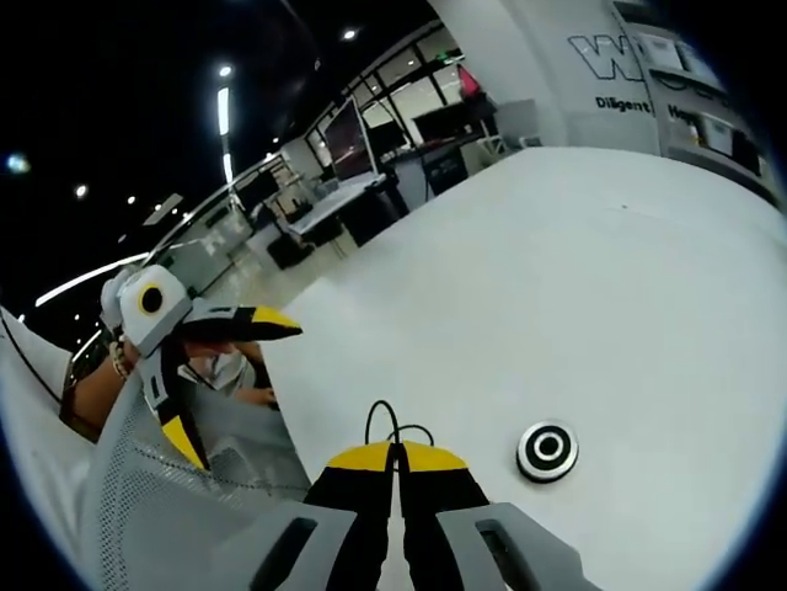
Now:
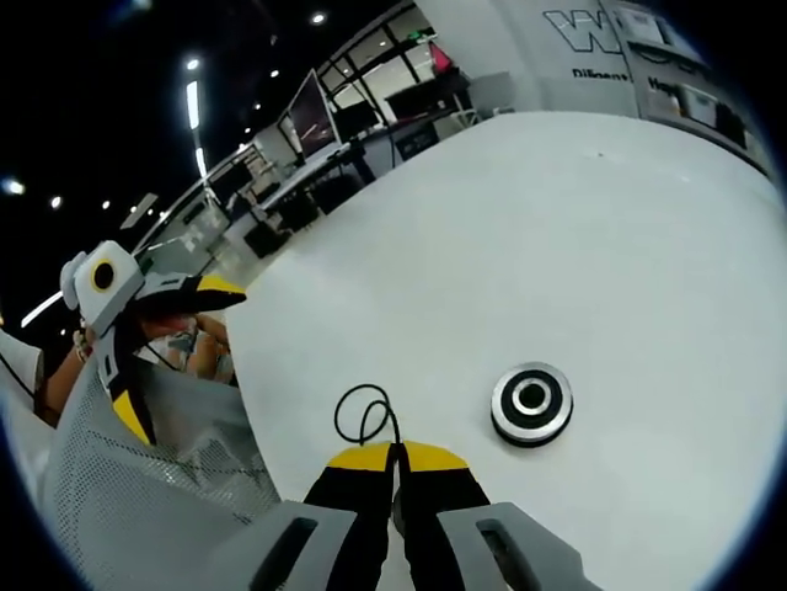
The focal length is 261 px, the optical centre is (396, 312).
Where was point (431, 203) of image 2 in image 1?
[466, 249]
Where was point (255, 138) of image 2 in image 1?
[282, 148]
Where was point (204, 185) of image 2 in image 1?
[229, 191]
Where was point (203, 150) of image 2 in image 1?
[230, 156]
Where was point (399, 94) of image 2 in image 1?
[426, 115]
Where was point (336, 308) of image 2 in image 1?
[378, 349]
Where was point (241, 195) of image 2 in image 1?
[266, 205]
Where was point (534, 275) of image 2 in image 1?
[558, 336]
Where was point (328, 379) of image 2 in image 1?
[374, 417]
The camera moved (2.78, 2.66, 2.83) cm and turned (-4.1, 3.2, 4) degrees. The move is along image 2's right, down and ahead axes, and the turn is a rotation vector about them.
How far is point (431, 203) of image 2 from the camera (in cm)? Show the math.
Match in image 1: (466, 249)
Lens distortion: too large to triangulate
Depth by eye ≈ 35.1 cm
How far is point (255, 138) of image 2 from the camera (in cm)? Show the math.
Match in image 1: (282, 148)
Lens distortion: too large to triangulate
Depth by eye ≈ 373.8 cm
